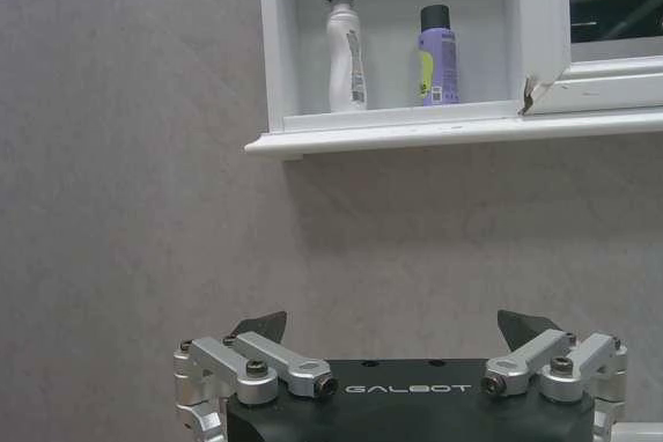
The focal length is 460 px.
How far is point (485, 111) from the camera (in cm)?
37.8
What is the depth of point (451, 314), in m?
0.466
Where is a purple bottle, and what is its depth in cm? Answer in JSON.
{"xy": [437, 54], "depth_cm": 40.1}
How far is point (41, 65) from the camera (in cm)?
49.6
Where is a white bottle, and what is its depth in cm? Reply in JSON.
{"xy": [346, 53], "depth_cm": 40.4}
